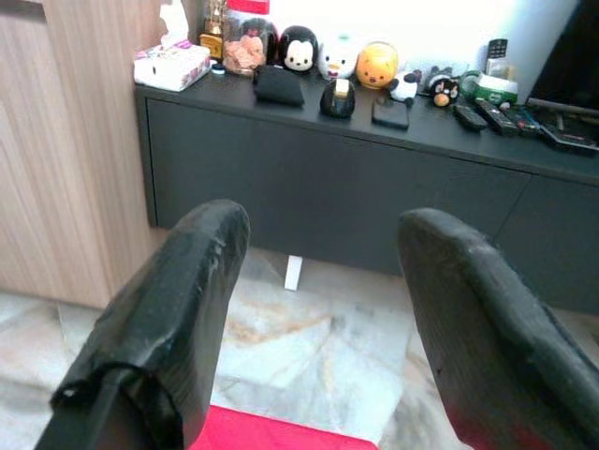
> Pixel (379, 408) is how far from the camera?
0.881m.
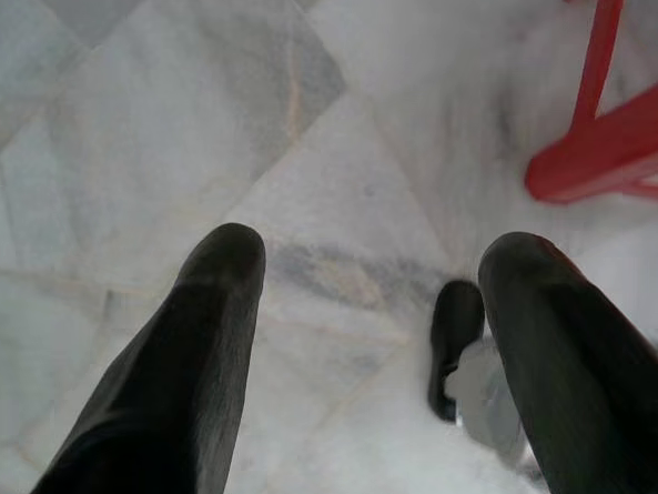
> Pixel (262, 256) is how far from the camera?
0.107m.
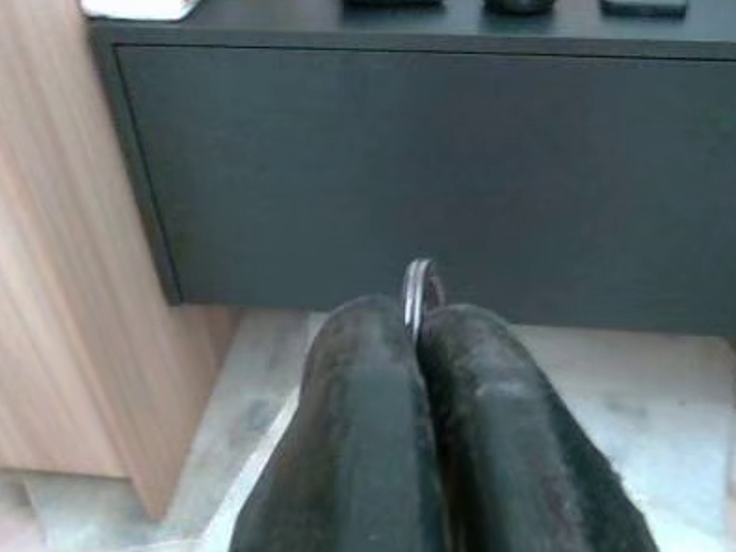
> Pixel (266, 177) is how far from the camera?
0.780m.
